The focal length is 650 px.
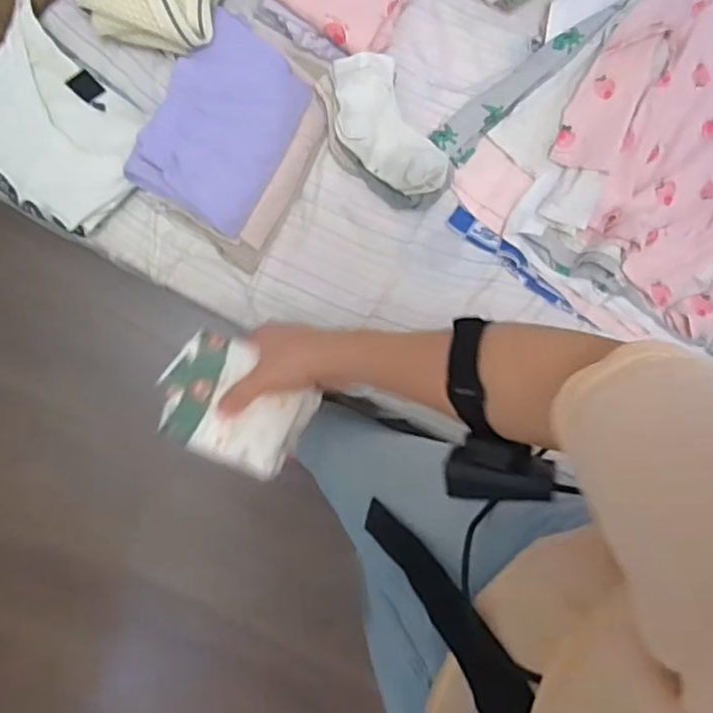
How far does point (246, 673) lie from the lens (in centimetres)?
138.2

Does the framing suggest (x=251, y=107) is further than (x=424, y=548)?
Yes

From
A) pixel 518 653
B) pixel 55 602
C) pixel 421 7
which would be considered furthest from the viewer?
pixel 55 602

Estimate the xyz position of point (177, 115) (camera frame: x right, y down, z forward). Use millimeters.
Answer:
(-193, -262, 662)

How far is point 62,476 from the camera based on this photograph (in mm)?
1367

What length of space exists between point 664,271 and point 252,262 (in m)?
0.488

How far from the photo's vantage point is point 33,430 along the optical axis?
134.7 cm

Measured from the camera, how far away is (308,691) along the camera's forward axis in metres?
1.366

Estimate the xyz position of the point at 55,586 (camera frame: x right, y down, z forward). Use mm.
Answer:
(-599, 442, 1358)

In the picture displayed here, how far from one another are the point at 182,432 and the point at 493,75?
555mm

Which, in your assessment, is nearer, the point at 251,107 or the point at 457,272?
the point at 251,107

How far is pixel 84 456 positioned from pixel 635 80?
1.220m

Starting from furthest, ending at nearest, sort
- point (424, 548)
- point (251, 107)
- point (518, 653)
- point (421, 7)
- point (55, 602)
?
point (55, 602), point (421, 7), point (251, 107), point (424, 548), point (518, 653)

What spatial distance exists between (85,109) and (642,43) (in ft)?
2.098

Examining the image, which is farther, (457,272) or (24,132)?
(457,272)

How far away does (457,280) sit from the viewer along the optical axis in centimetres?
78.9

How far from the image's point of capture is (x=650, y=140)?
30.01 inches

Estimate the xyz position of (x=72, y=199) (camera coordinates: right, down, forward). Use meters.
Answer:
(-0.311, -0.176, 0.685)

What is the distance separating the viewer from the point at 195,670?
4.545 feet

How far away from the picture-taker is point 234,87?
0.659 m

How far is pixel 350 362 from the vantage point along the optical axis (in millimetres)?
545

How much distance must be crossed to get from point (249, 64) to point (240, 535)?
3.302 feet

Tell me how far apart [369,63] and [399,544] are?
0.491 meters
